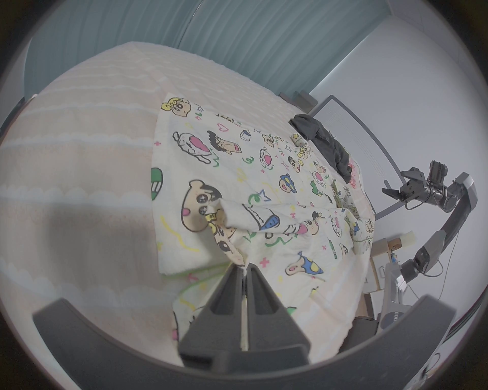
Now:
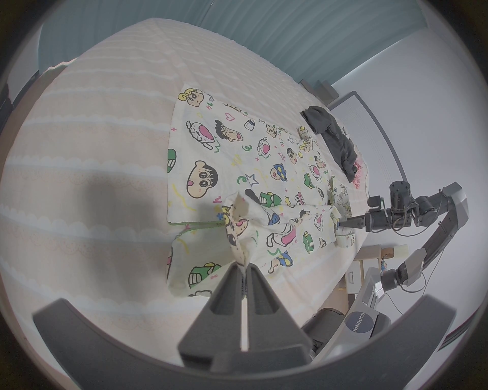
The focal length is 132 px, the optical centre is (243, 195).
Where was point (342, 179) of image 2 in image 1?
[341, 181]
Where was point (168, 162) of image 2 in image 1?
[152, 186]
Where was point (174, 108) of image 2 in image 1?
[157, 119]
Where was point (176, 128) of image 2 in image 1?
[160, 142]
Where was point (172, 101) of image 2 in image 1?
[154, 113]
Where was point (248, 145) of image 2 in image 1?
[249, 157]
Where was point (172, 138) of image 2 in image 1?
[156, 154]
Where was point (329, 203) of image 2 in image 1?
[338, 207]
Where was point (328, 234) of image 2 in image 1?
[346, 239]
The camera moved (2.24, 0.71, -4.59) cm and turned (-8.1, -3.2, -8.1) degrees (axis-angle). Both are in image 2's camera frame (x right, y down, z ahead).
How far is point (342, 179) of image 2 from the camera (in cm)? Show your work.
In image 1: (341, 181)
Lens distortion: too large to triangulate
Depth: about 58.1 cm
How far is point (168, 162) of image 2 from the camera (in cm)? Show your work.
In image 1: (152, 186)
Lens distortion: too large to triangulate
Depth: about 15.5 cm
